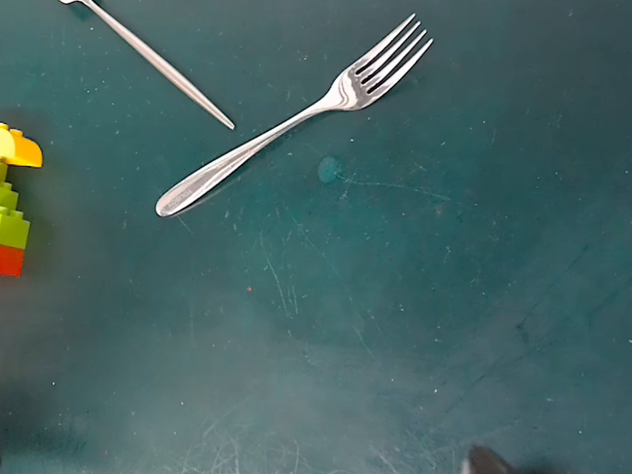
(1) Distance of the surface at (15, 223) from camera < 28 inches? Reply YES or NO.
Solution: YES
(2) Report the point-to-point distance between the surface at (348, 111) and the surface at (582, 235). A rough figure will do. Don't use digits.
Solution: Five inches
(3) Find the depth of the surface at (582, 235). A rough figure will do. Don't use digits.
Solution: Twelve inches
(4) Range to the surface at (471, 338)? A rough figure will do. Don't use digits.
Solution: Twelve inches
